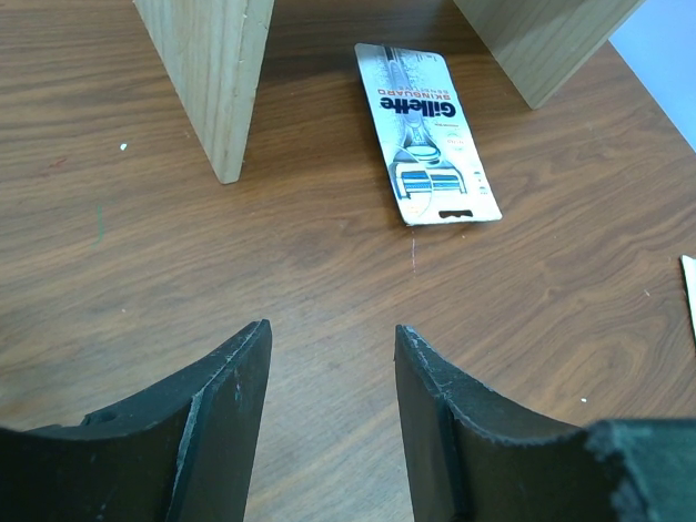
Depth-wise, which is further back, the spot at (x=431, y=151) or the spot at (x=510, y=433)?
spot at (x=431, y=151)

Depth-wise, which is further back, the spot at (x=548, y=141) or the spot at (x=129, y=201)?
spot at (x=548, y=141)

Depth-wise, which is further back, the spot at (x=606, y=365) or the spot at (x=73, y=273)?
spot at (x=606, y=365)

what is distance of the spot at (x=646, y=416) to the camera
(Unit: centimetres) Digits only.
38.2

